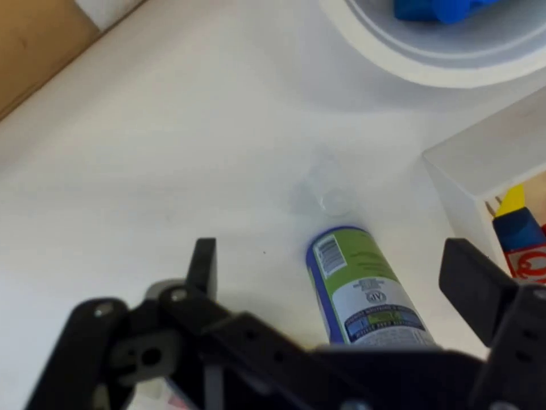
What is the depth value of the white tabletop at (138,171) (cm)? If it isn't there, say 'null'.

about 25.3 cm

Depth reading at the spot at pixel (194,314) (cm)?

about 10.5 cm

